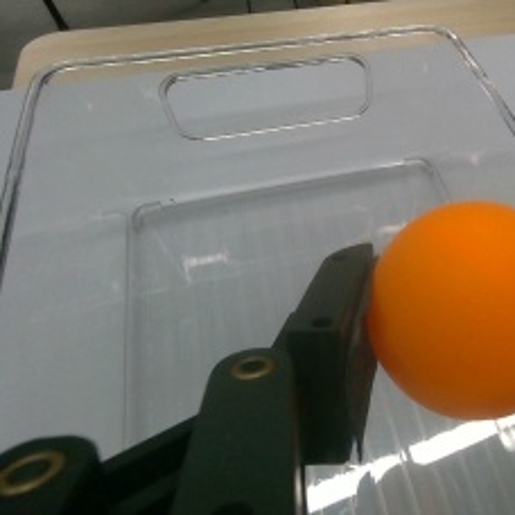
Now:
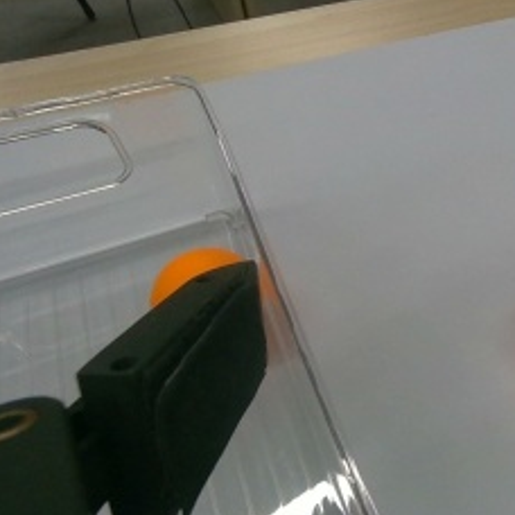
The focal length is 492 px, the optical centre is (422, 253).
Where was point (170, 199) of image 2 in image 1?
[370, 143]
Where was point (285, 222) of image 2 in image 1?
[472, 174]
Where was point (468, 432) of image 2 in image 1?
out of view
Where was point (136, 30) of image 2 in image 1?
[249, 7]
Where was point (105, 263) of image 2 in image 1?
[319, 189]
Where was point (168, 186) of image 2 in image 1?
[366, 132]
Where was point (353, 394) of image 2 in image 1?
out of view
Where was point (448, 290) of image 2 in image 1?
out of view
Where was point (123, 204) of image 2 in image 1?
[329, 142]
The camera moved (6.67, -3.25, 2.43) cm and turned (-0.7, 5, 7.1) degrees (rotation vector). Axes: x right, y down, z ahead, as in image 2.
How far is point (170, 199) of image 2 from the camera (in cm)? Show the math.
In image 1: (370, 143)
Lens distortion: small
With the camera's turn undone = (370, 143) rotated by (0.7, -5, -7.1) degrees = (312, 145)
Parallax in x = 312 - 170 = 142 px
Pixels from centre = 312 - 422 = -110 px
Depth = (focal length * move right - pixels from centre * move ahead) / parallax = (492 * 6.67 - (-110) * 2.43) / 142 = (3281.64 - (-267.3)) / 142 = 3548.94 / 142 = 25.0 cm
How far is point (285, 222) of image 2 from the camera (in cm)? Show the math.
In image 1: (472, 174)
Lens distortion: small
With the camera's turn undone = (472, 174) rotated by (0.7, -5, -7.1) degrees = (419, 165)
Parallax in x = 419 - 285 = 134 px
Pixels from centre = 419 - 422 = -3 px
Depth = (focal length * move right - pixels from centre * move ahead) / parallax = (492 * 6.67 - (-3) * 2.43) / 134 = (3281.64 - (-7.29)) / 134 = 3288.93 / 134 = 24.5 cm
